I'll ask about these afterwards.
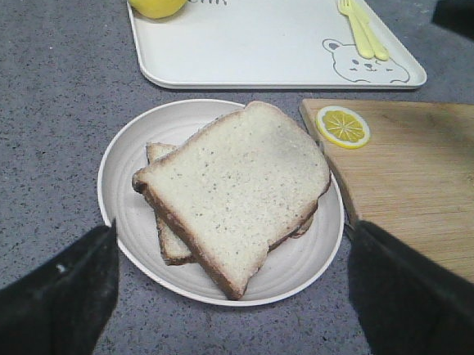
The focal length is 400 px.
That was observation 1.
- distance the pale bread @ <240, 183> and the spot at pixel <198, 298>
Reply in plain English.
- The pale bread @ <240, 183> and the spot at pixel <198, 298> sit about 8.8 cm from each other.
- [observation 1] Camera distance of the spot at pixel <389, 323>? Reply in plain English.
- The spot at pixel <389, 323> is at a depth of 9.0 cm.
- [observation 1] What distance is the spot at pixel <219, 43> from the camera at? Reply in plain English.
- The spot at pixel <219, 43> appears at a camera distance of 49.2 cm.
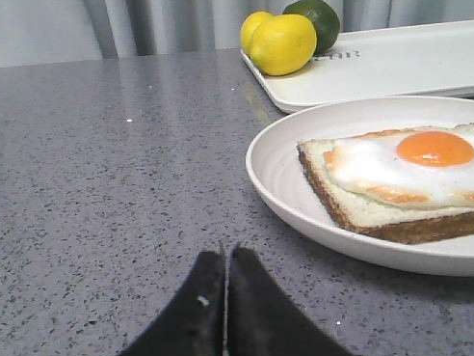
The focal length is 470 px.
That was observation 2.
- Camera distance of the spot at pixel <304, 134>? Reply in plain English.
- Along the camera's viewing axis, the spot at pixel <304, 134> is 34.5 cm out.
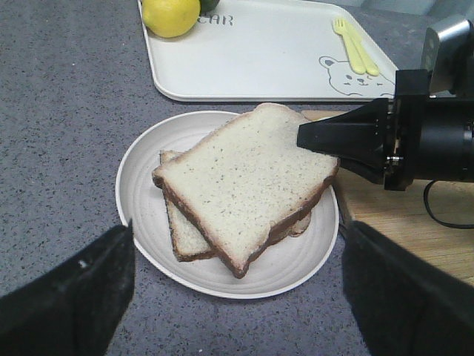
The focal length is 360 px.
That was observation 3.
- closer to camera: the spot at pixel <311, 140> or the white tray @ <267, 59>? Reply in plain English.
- Of the spot at pixel <311, 140> and the white tray @ <267, 59>, the shallower in depth is the spot at pixel <311, 140>.
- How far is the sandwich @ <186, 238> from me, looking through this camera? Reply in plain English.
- The z-distance from the camera to the sandwich @ <186, 238> is 29.0 cm.
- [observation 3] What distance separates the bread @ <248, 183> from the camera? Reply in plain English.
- The image puts the bread @ <248, 183> at a depth of 30.0 cm.
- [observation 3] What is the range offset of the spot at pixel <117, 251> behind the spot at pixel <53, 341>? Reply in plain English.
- From the camera, the spot at pixel <117, 251> is more distant than the spot at pixel <53, 341> by 2.1 cm.
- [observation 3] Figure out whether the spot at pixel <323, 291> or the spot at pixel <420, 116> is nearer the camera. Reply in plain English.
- The nearer to the camera, of the spot at pixel <420, 116> and the spot at pixel <323, 291>, is the spot at pixel <420, 116>.
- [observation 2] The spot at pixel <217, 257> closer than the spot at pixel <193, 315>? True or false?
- False.
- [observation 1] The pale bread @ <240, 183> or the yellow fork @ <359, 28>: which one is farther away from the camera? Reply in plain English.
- Of the pale bread @ <240, 183> and the yellow fork @ <359, 28>, the one with the larger depth is the yellow fork.
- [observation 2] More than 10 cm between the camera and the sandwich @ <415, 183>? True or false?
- True.
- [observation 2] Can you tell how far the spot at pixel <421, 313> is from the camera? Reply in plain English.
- Along the camera's viewing axis, the spot at pixel <421, 313> is 20.3 cm out.
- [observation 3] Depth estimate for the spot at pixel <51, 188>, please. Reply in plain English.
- Along the camera's viewing axis, the spot at pixel <51, 188> is 31.2 cm out.
